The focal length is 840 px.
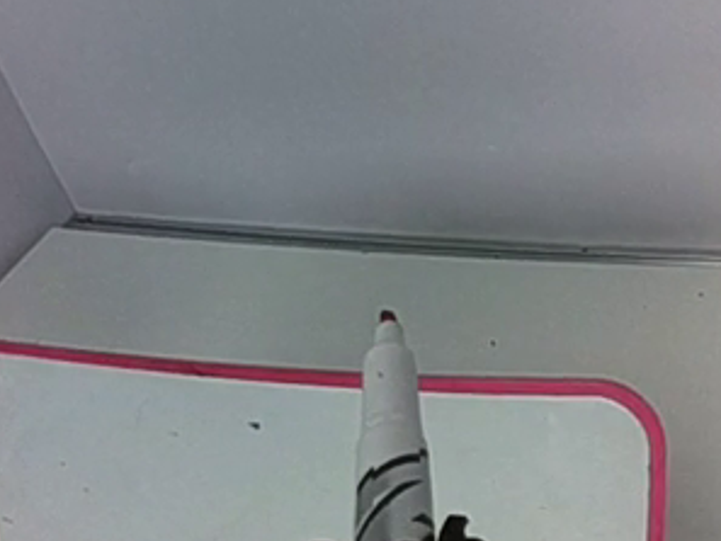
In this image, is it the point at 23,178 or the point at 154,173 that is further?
the point at 23,178

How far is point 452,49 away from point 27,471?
1.501 ft

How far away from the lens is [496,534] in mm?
302

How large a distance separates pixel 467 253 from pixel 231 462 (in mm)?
464

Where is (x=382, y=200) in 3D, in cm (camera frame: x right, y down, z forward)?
(2.1, -6.9, 81.7)

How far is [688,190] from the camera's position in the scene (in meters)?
0.649

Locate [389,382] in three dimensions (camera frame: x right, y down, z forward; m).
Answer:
(0.004, 0.016, 0.120)

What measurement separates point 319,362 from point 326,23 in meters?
0.291

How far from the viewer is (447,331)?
0.685m

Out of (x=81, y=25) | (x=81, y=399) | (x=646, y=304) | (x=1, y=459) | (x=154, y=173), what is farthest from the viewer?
(x=154, y=173)

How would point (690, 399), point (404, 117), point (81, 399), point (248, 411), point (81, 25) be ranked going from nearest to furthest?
point (248, 411)
point (81, 399)
point (690, 399)
point (404, 117)
point (81, 25)

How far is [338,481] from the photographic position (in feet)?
1.074

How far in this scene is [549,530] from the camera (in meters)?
0.294

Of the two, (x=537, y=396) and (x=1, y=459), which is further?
(x=1, y=459)

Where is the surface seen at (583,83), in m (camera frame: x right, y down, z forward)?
(0.175, -0.144, 0.626)

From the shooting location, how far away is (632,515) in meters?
0.281

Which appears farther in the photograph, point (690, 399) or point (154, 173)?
point (154, 173)

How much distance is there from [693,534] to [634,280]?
0.798ft

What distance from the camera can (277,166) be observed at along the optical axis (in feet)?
2.800

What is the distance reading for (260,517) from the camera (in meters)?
0.345

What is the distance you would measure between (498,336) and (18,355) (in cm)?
38.8

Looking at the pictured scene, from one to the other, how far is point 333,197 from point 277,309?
0.140 meters

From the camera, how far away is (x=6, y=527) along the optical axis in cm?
41.4
